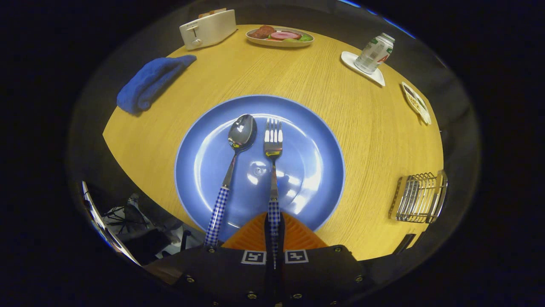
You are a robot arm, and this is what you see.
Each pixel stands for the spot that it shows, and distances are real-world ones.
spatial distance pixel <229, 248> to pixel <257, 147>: 6 inches
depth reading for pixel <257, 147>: 7 inches
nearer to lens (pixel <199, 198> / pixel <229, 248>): pixel <229, 248>
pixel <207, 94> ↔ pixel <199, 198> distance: 8 inches
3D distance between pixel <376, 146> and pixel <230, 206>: 10 inches
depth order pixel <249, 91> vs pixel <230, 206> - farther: pixel <249, 91>
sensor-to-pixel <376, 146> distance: 8 inches
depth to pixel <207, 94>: 8 inches
